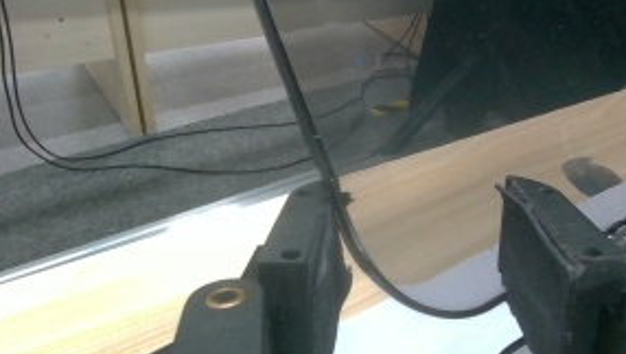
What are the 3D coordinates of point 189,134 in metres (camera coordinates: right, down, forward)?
(-0.352, -0.123, 1.444)

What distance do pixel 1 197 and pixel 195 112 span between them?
54.9cm

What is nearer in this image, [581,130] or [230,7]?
[581,130]

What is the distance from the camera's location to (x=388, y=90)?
153mm

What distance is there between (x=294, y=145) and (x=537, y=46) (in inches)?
50.95

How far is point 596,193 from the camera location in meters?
0.15

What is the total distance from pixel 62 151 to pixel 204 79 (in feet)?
1.69

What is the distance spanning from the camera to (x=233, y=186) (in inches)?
50.87

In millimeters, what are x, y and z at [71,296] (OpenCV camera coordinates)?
(-108, 54, 229)

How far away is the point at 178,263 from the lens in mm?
246

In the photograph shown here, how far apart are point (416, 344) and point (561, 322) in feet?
0.44

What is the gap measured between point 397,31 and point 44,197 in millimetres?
1240

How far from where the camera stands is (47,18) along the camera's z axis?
1102mm

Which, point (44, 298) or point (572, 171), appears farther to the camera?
point (44, 298)

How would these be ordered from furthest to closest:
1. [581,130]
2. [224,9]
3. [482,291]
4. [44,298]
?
[224,9]
[44,298]
[581,130]
[482,291]

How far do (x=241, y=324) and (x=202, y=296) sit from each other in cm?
1.1

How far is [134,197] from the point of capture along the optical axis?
1.23 metres

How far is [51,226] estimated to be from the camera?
1147 millimetres

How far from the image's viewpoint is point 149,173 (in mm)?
1300

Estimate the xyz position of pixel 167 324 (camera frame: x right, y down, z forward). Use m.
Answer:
(-0.063, 0.065, 0.217)

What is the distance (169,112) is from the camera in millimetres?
1512

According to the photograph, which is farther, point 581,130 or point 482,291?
point 581,130

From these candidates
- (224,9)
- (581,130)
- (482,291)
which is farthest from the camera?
(224,9)
